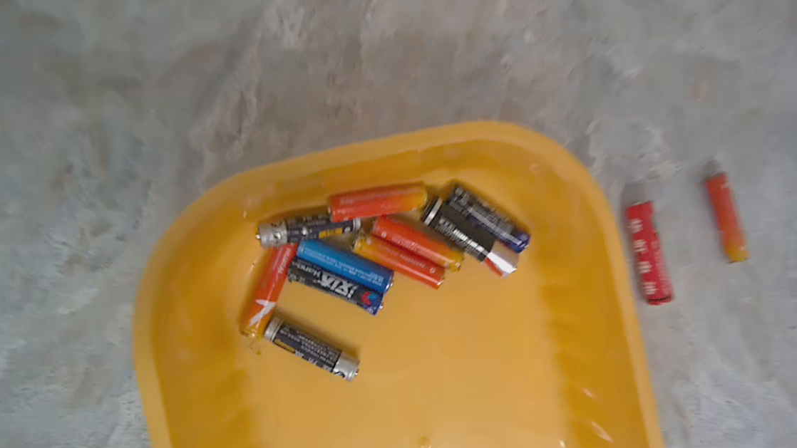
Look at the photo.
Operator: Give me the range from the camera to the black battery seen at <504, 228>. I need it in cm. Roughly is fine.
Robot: 22
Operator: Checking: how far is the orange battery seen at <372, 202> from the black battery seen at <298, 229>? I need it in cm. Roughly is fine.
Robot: 3
